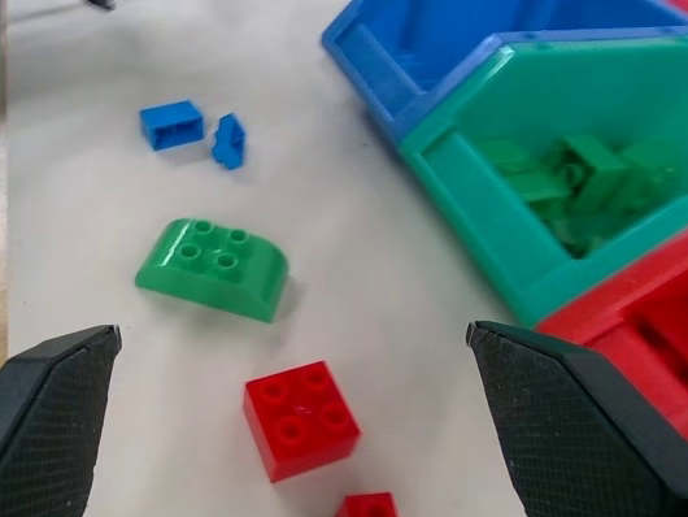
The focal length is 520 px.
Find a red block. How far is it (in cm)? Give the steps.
Position in the image: (304, 429)
Endpoints: (283, 371), (318, 465)
Size in pixels = sqrt((318 - 283)^2 + (465 - 371)^2) = 100 px
Real size ≈ 3.5 cm
Depth = focal length * real size / size in pixels = 520 * 3.5 / 100 = 18.2 cm
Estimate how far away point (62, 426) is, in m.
0.076
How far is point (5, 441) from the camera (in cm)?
6.2
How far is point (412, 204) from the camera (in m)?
0.277
